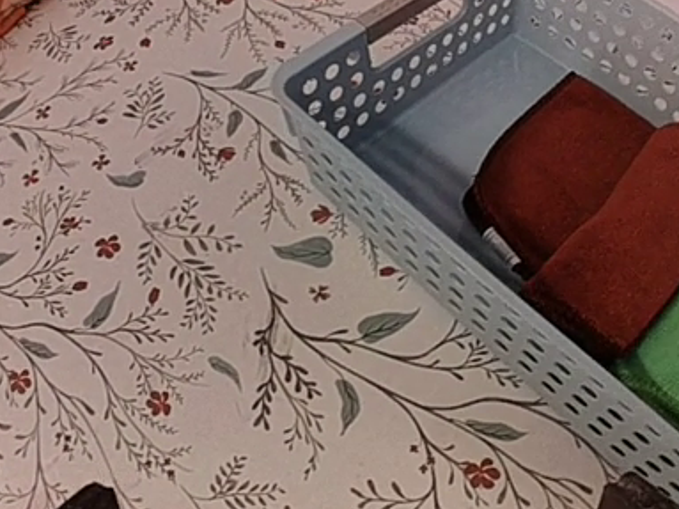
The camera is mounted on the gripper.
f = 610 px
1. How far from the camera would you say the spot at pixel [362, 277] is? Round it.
About 32 cm from the camera.
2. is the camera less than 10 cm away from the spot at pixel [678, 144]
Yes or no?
No.
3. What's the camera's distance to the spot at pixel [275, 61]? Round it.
I'd say 41 cm.
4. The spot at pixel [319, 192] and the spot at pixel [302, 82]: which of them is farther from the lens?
The spot at pixel [319, 192] lies farther out.
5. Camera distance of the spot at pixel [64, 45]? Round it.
Close to 45 cm.
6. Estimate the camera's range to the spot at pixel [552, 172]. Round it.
Maybe 33 cm.
